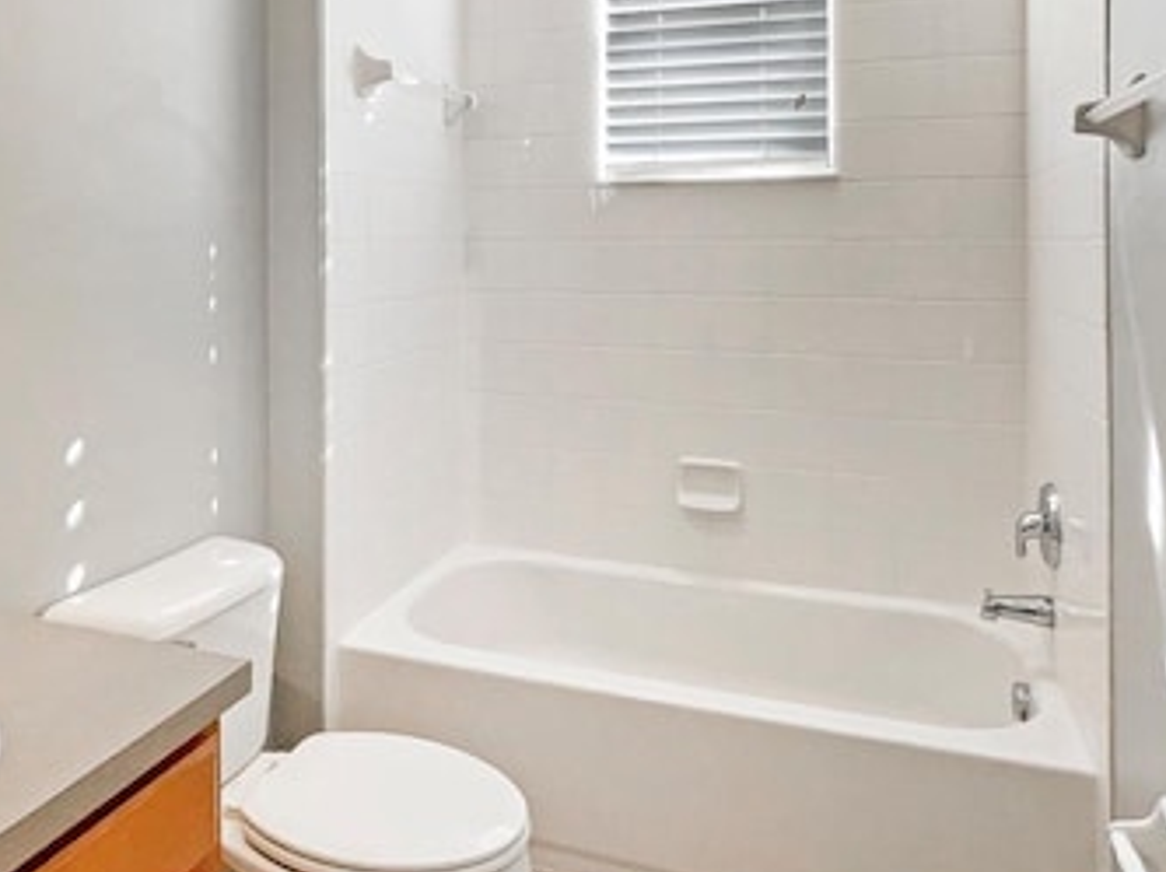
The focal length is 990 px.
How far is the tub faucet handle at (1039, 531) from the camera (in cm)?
199.7
